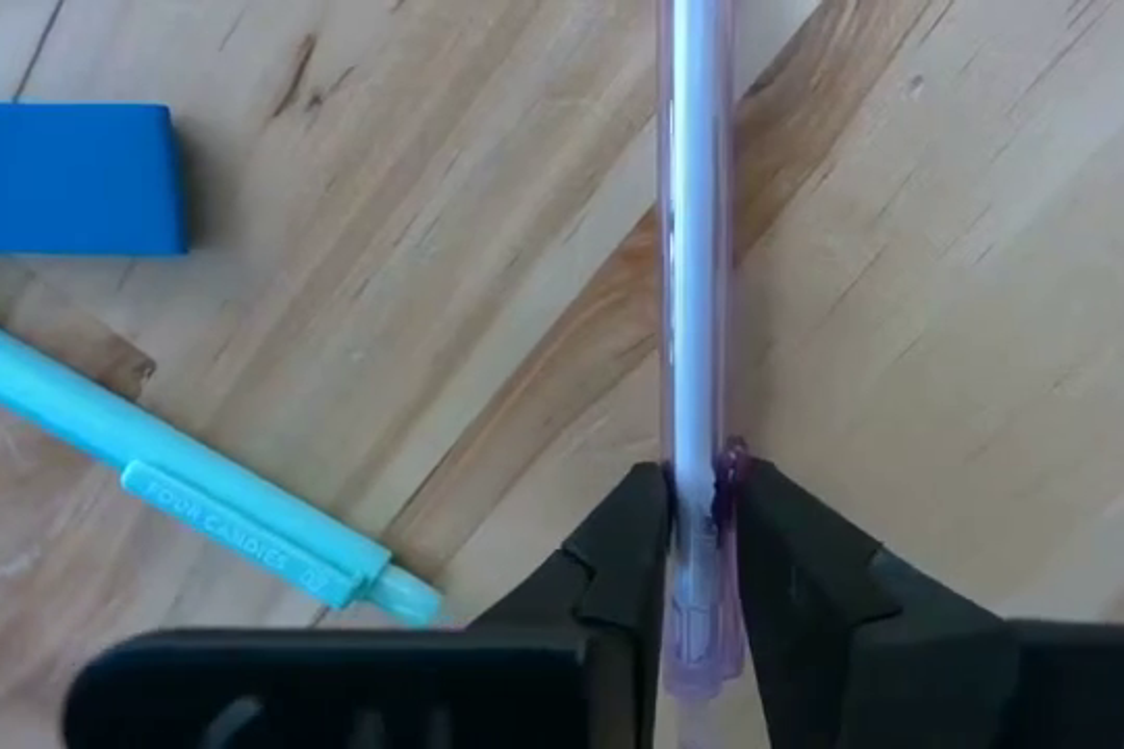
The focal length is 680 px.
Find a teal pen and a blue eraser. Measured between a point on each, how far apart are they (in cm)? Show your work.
Teal pen: pixel (184, 496), depth ≈ 9.9 cm
Blue eraser: pixel (80, 182), depth ≈ 9.0 cm
Offset in the image plane ≈ 4.5 cm
Depth offset = 9.9 - 9.0 = 0.9 cm
Straight-line distance = sqrt(offset in the image plane^2 + depth offset^2) = sqrt(4.5^2 + 0.9^2) = 4.6 cm
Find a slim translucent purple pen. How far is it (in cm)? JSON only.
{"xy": [692, 248], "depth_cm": 9.0}
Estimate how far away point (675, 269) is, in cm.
9.2
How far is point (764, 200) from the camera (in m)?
0.09
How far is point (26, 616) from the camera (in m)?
0.11
